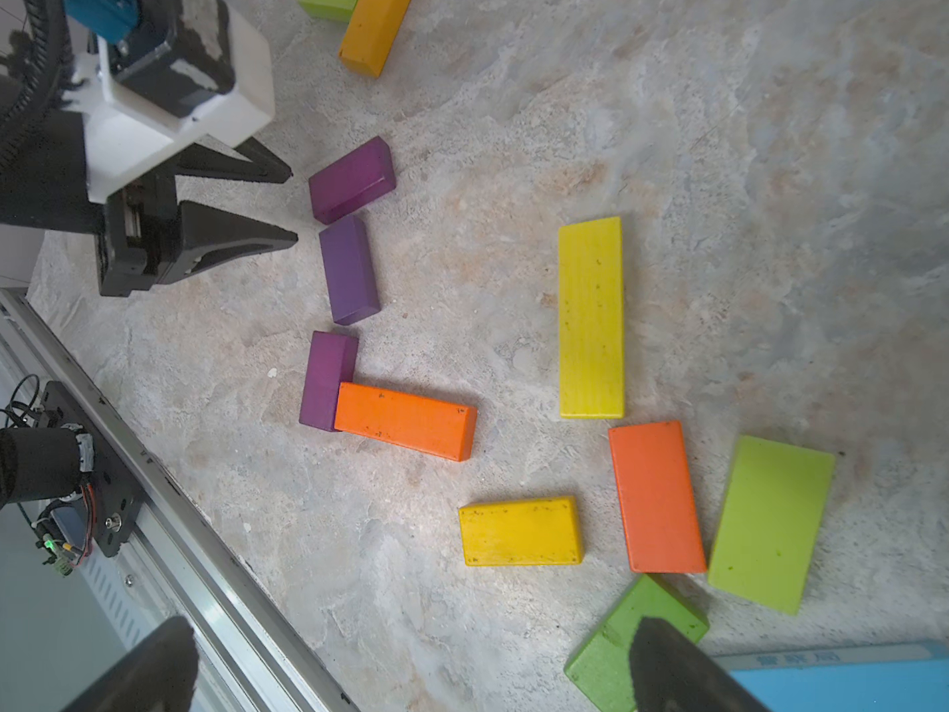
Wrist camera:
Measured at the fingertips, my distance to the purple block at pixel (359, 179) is 0.269 m.
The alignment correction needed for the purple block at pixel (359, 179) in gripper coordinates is 0.038 m left and 0.068 m up.
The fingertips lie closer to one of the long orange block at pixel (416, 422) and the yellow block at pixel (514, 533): the yellow block.
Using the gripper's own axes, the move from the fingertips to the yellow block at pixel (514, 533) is 0.050 m right, 0.080 m down and 0.111 m forward.
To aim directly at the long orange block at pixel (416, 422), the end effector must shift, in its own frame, down.
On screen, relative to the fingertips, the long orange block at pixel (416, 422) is higher.
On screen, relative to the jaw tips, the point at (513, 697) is lower.
